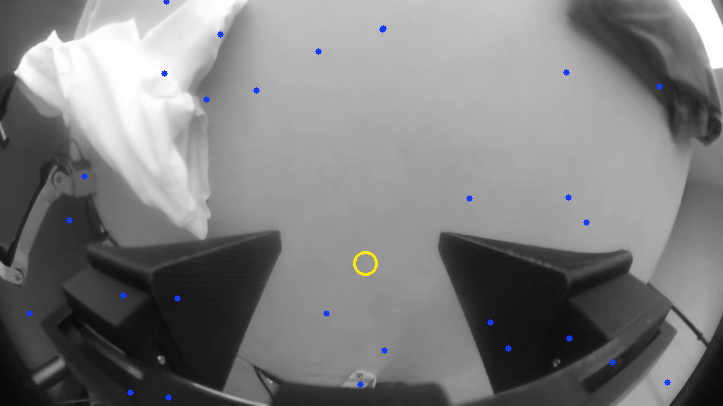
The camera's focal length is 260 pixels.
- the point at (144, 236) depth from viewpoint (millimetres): 283
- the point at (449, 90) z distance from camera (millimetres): 174
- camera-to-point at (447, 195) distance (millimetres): 186
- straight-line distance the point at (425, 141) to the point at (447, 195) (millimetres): 43
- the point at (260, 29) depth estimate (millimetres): 198
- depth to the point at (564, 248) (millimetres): 168
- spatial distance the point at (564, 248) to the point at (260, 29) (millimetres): 336
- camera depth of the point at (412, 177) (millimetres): 190
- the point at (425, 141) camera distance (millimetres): 184
